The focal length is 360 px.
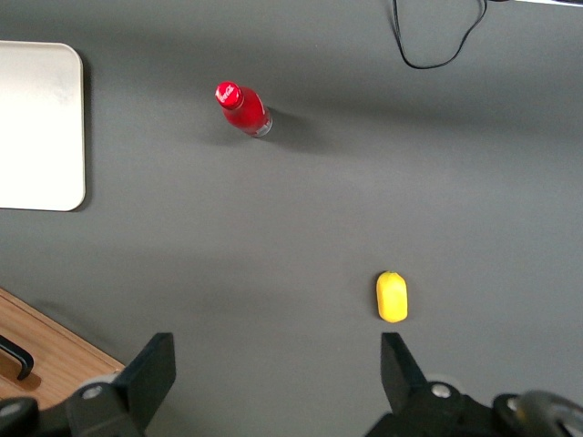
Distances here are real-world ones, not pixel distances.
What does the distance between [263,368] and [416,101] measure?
0.502m

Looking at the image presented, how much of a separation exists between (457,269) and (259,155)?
0.369 meters

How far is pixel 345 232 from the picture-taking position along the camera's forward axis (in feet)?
1.910

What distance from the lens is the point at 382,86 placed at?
553 mm

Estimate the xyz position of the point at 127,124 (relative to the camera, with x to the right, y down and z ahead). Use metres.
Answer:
(-0.266, -0.143, 0.568)

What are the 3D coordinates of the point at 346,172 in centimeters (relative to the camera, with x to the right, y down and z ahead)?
(7.8, -6.8, 57.0)

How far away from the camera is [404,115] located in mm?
558

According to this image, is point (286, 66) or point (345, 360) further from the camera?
point (345, 360)

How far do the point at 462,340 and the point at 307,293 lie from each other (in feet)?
0.883

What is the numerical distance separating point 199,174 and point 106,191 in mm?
154

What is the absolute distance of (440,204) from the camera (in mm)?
575

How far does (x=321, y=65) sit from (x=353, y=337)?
0.441 meters

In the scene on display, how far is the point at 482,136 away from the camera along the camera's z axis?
56.0 cm

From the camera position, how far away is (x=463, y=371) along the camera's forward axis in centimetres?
61.4

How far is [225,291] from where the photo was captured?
1.971 ft

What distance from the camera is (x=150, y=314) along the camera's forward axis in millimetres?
607

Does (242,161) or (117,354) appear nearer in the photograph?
(242,161)

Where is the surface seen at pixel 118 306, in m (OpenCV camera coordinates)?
(-0.297, 0.151, 0.606)

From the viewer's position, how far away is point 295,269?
592 mm

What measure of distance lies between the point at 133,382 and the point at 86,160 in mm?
563
